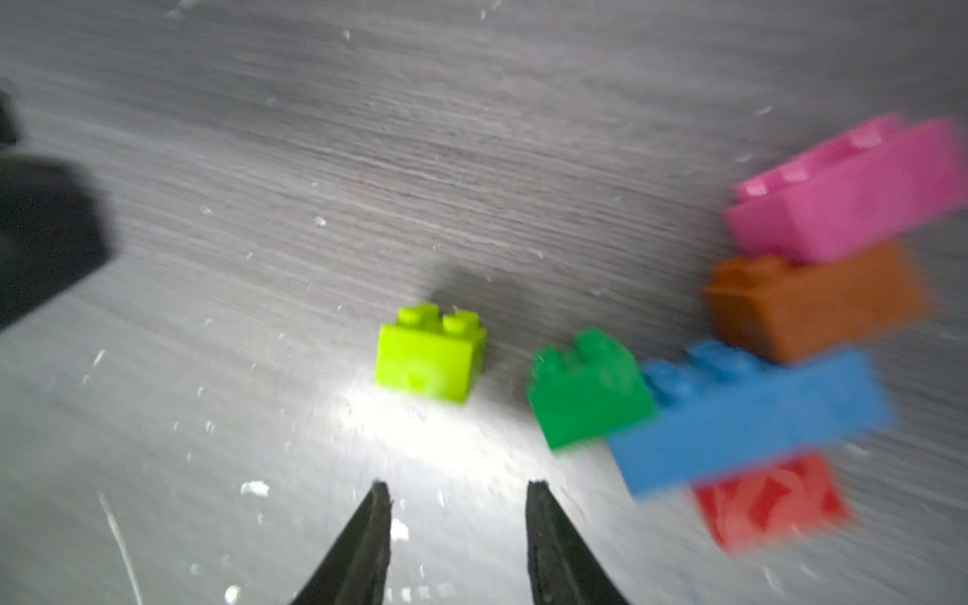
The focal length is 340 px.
The orange-brown brick at column 788, row 311: how do the jaws need to move on all three axes to get there? Roughly is fine. Answer: My fingers reach the orange-brown brick at column 788, row 311 once I move 0.08 metres to the right, 0.05 metres up and 0.01 metres forward.
I want to know the distance between the gripper fingertips and the lime square brick at column 431, row 349. Roughly is fine. Answer: From the end effector fingertips to the lime square brick at column 431, row 349 it is 0.04 metres.
how much do we shift the wrist sideways to center the fingers on the pink brick at column 835, row 200
Roughly is fine. Answer: Measured left/right from the fingertips, the pink brick at column 835, row 200 sits 0.09 metres to the right.
